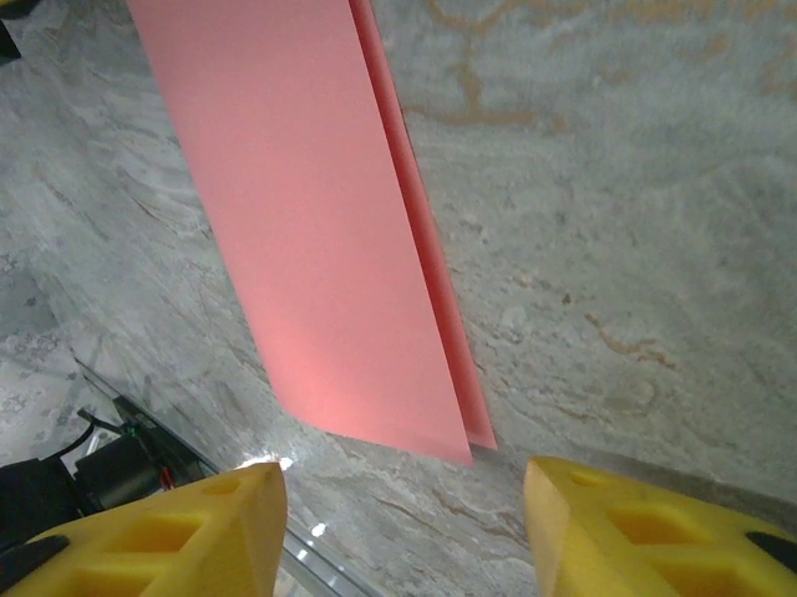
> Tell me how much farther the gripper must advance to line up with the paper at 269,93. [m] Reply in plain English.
Along the gripper's pointing direction, the paper at 269,93 lies ahead of the fingertips by 0.06 metres.
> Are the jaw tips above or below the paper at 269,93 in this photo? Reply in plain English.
The jaw tips appear below the paper at 269,93 in the photo.
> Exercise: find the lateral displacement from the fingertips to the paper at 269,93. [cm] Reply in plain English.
Lining my fingers up with the paper at 269,93 takes a sideways move of 3 centimetres left.
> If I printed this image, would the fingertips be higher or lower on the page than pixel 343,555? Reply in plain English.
In the image, the fingertips appear higher than pixel 343,555.
